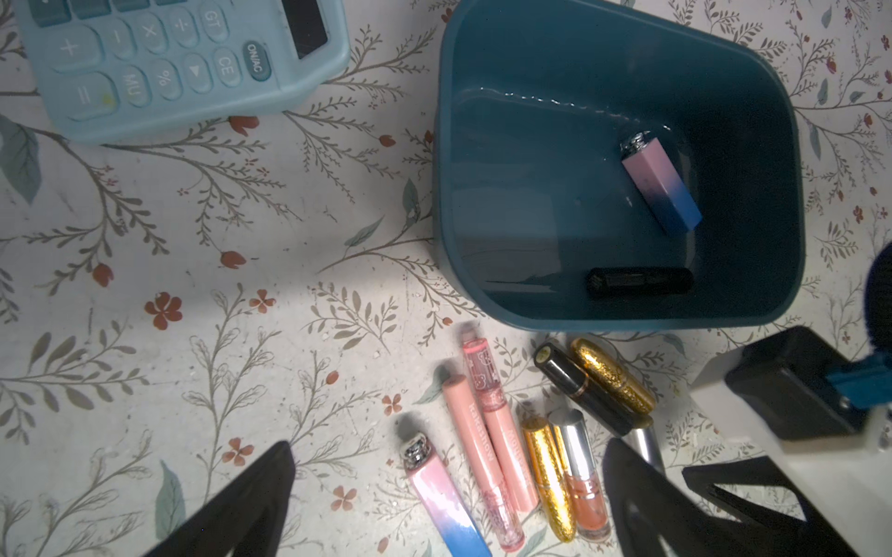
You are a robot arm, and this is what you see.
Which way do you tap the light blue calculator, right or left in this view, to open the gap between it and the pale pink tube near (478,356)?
Left
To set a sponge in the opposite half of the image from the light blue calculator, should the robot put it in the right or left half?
Right
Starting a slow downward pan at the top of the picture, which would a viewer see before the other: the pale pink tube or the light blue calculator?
The light blue calculator
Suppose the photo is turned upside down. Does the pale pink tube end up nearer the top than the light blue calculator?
Yes
